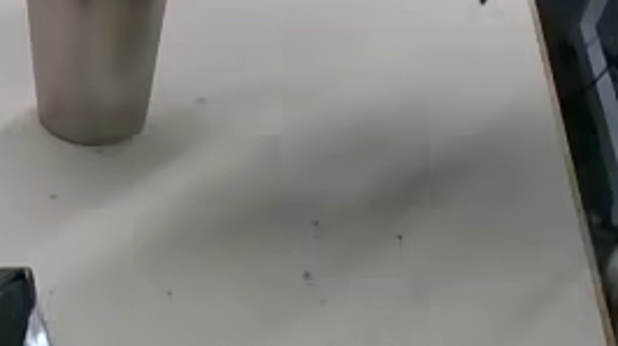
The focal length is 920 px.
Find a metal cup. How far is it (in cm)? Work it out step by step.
Location: (91, 8)
Opposite edges: (30, 27), (164, 12)
Span in the image = sqrt((164 - 30)^2 + (27 - 12)^2) = 135 px
Actual span ≈ 5.3 cm
Depth = focal length * actual span / span in the image = 920 * 5.3 / 135 = 36.1 cm
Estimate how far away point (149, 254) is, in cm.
34.3
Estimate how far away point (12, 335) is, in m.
0.09
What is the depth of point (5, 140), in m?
0.38
